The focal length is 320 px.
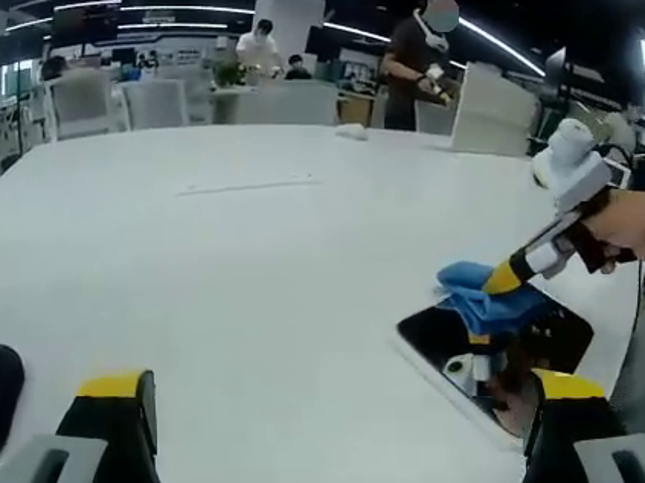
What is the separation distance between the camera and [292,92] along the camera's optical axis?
92.07 inches

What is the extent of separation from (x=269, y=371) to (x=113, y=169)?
2.104ft

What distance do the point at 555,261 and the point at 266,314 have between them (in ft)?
0.931

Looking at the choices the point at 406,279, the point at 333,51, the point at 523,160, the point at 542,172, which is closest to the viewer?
the point at 542,172

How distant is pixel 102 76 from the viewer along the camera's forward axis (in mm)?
1363

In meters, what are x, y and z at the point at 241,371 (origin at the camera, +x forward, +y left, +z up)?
(0.240, 0.066, -0.103)

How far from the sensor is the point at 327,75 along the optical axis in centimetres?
383.4

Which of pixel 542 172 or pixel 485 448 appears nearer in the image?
pixel 485 448

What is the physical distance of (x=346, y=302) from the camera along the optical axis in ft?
1.094

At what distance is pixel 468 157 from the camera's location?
1.173 meters

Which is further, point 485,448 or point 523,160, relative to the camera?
point 523,160

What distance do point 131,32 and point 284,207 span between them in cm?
672.4

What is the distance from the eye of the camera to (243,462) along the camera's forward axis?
0.171 metres

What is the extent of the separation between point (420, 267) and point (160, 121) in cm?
167.4

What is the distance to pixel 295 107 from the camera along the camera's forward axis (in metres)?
2.372

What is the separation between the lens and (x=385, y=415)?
216mm

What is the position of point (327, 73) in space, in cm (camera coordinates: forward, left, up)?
(383.2, -4.0, 218.7)

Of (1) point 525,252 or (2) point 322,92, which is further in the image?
(2) point 322,92

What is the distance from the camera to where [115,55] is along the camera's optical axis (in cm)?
459.8

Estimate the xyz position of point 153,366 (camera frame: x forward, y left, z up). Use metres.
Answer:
(0.226, 0.140, -0.101)

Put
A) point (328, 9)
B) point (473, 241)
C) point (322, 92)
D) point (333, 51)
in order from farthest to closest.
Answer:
point (328, 9)
point (333, 51)
point (322, 92)
point (473, 241)

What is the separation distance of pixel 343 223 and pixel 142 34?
22.091 feet

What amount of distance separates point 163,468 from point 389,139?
1.267 m
